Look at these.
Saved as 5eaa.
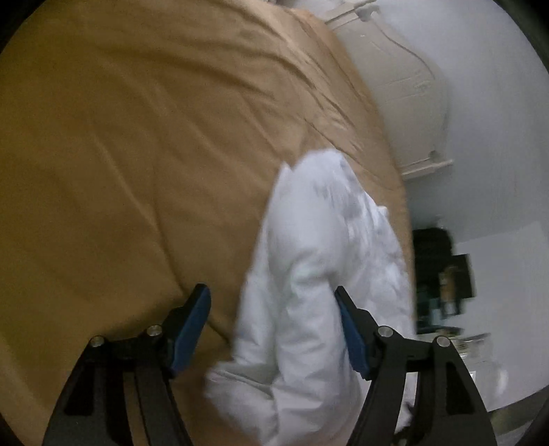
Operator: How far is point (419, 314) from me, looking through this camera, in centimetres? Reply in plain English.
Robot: Seen from the camera, point (419, 314) lies at a depth of 149 cm.
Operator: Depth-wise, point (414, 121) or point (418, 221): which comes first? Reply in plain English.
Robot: Comparing point (414, 121) with point (418, 221), the nearer to the camera is point (414, 121).
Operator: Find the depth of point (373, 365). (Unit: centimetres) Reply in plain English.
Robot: In camera coordinates, point (373, 365) has a depth of 6 cm.
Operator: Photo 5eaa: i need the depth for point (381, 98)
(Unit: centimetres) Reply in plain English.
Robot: The camera sees point (381, 98) at a depth of 120 cm.
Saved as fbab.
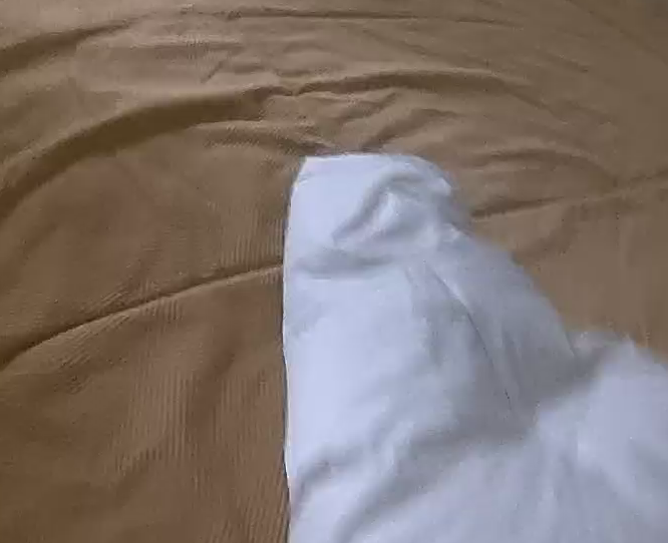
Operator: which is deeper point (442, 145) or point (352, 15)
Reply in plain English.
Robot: From the camera's viewpoint, the farther of point (442, 145) and point (352, 15) is point (352, 15).
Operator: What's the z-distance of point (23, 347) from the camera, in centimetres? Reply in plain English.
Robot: From the viewpoint of this photo, point (23, 347) is 26 cm away.
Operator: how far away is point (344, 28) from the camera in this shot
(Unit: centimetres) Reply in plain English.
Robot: From where the picture was taken, point (344, 28) is about 59 cm away.
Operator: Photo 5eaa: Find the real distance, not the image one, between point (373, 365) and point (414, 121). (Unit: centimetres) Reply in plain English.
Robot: Between point (373, 365) and point (414, 121), the distance is 173 cm.
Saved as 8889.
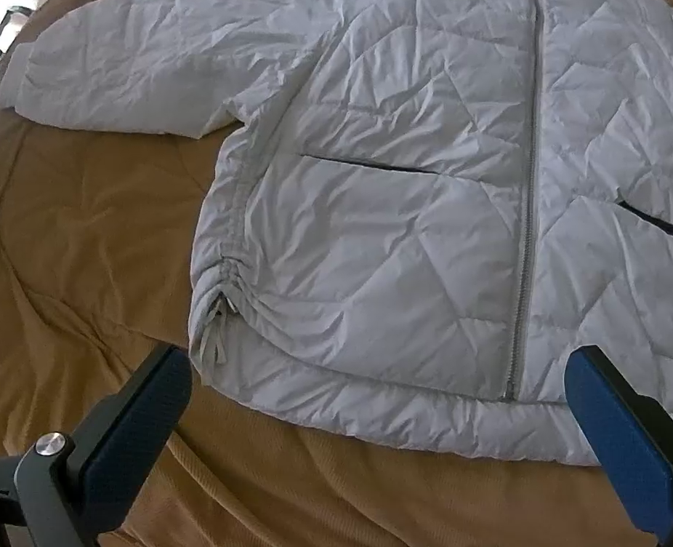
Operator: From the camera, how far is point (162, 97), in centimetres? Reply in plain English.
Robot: From where the picture was taken, point (162, 97) is about 51 cm away.
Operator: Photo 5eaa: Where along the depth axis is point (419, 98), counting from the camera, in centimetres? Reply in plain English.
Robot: The distance from the camera to point (419, 98) is 107 cm.
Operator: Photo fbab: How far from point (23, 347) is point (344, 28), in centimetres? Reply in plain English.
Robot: The distance from point (344, 28) to point (23, 347) is 45 cm.
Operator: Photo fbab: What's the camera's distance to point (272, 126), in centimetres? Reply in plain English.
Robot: The z-distance from the camera to point (272, 126) is 43 cm.
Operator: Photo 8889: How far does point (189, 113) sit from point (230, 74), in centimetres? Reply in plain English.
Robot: distance from point (230, 74) to point (189, 113) is roughly 7 cm
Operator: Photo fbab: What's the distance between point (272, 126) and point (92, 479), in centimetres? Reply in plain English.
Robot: The distance separating point (272, 126) and point (92, 479) is roughly 27 cm.
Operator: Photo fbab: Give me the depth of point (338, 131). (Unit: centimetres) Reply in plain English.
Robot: Along the camera's viewing axis, point (338, 131) is 45 cm out.
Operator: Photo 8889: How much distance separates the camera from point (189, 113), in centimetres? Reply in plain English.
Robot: The z-distance from the camera to point (189, 113) is 51 cm.
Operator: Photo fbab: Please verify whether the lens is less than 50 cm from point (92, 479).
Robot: Yep
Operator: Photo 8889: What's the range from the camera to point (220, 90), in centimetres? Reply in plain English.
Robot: The estimated depth of point (220, 90) from the camera is 49 cm.
